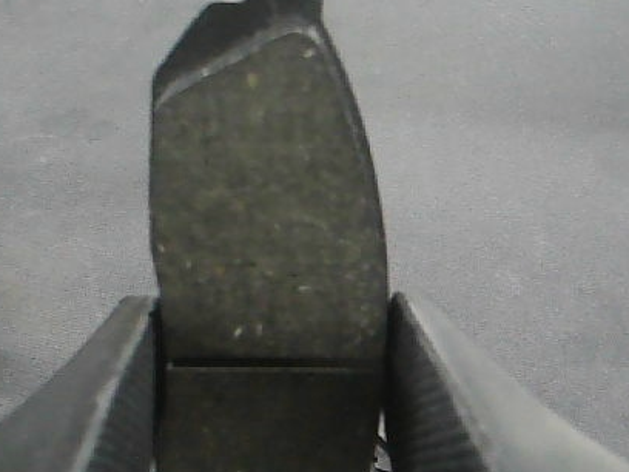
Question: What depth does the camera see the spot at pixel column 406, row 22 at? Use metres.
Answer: 0.766 m

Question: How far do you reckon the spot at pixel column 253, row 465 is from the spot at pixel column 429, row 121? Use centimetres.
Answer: 54.3 cm

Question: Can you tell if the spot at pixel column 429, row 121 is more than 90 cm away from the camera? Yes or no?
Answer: No

